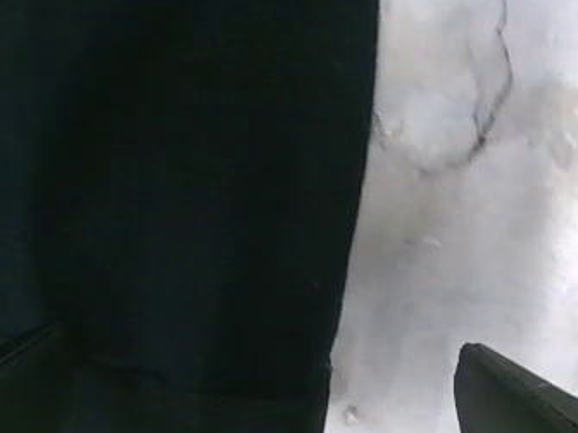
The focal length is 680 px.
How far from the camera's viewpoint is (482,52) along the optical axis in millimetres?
139

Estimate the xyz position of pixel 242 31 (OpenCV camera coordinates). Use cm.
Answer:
(-0.9, -3.7, 13.9)

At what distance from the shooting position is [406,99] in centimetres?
14.3

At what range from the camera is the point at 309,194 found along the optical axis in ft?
0.489

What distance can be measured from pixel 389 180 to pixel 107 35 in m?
0.067

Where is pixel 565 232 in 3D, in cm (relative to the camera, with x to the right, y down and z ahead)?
(6.0, 0.4, 14.8)

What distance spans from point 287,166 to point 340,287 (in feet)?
0.105

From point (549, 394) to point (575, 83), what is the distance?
6.6 centimetres

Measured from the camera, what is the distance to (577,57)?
0.448ft

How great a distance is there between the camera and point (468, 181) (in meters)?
0.147

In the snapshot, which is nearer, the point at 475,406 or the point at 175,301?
the point at 475,406

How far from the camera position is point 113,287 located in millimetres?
164

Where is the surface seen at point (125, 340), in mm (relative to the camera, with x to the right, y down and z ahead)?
(-41, 31, 167)

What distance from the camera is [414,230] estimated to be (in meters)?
0.152

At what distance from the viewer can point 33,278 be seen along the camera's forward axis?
167 millimetres

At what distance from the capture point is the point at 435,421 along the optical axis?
0.549 feet

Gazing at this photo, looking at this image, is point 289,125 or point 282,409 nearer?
point 289,125

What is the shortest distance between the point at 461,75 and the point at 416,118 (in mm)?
12

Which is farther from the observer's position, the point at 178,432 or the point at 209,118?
the point at 178,432

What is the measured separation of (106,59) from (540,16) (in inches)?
3.50

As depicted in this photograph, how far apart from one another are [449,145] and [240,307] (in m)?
0.060
